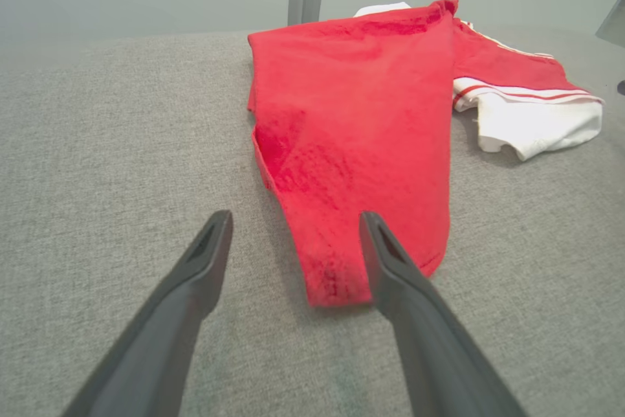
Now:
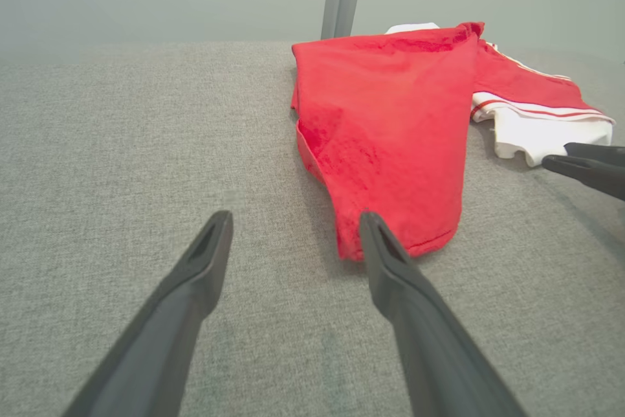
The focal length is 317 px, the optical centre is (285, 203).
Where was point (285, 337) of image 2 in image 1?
[245, 411]
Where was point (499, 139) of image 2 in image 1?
[482, 132]
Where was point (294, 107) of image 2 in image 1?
[250, 109]
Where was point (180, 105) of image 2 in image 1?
[117, 115]
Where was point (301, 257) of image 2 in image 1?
[262, 300]
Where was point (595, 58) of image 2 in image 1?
[572, 32]
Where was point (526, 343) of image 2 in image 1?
[532, 381]
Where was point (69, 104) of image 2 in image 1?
out of view
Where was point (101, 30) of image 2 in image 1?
[45, 28]
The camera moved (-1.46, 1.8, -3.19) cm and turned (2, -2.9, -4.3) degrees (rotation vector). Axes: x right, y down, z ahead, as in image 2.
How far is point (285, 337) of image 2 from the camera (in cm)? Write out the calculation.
Match in image 1: (245, 411)
Lens distortion: small
Without the rotation = (245, 411) rotated by (-2, 2.9, 4.3) degrees = (244, 423)
Disparity in y = 423 - 337 = 86 px
Pixels from centre = 423 - 203 = 220 px
Depth = (focal length · move down - pixels from centre · move ahead) / disparity = (317 · 1.8 - 220 · (-3.19)) / 86 = (570.6 - (-701.8)) / 86 = 1272.4 / 86 = 14.8 cm
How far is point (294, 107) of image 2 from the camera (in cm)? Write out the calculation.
Match in image 1: (250, 109)
Lens distortion: small
Without the rotation = (250, 109) rotated by (-2, 2.9, 4.3) degrees = (273, 120)
Disparity in x = 273 - 294 = -21 px
Pixels from centre = 273 - 285 = -12 px
Depth = (focal length · move right - pixels from centre · move ahead) / disparity = (317 · (-1.46) - (-12) · (-3.19)) / (-21) = (-462.82 - 38.28) / (-21) = -501.1 / (-21) = 23.9 cm
